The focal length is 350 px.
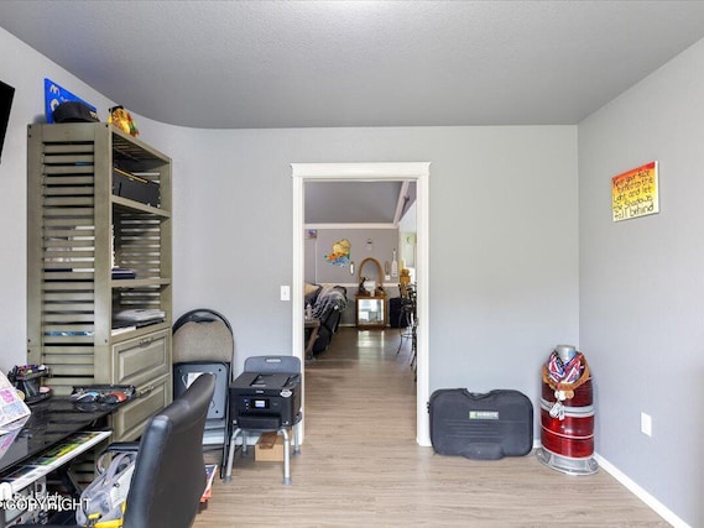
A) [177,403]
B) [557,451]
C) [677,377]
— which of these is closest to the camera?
[177,403]

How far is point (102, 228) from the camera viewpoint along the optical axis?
171 cm

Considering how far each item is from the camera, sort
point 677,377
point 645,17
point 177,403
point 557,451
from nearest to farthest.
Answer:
point 177,403 → point 645,17 → point 677,377 → point 557,451

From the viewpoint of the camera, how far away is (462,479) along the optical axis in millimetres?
2275

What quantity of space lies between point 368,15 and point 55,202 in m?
1.73

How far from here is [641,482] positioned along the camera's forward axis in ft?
6.81

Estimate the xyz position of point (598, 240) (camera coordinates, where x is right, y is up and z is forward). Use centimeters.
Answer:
(173, 17, 247)

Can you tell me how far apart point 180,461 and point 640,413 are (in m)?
2.49

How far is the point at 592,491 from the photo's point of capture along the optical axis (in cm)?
214

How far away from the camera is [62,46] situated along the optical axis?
67.7 inches

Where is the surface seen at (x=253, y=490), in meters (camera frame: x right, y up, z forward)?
(-0.61, -1.40, 2.17)

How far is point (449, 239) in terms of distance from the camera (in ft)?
8.95

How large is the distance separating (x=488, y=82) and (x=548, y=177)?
1057 mm

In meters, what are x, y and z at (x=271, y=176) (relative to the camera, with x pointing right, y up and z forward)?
(-0.63, 0.69, 2.74)

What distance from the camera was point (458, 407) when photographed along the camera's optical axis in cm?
255

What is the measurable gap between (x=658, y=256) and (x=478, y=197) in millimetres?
1164

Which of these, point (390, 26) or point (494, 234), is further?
point (494, 234)

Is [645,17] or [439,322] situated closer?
[645,17]

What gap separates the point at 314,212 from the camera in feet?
27.4

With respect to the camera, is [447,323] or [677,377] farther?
[447,323]

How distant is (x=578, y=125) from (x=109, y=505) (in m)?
3.55

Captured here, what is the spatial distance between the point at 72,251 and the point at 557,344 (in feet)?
10.4

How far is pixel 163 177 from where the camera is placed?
2.30 meters
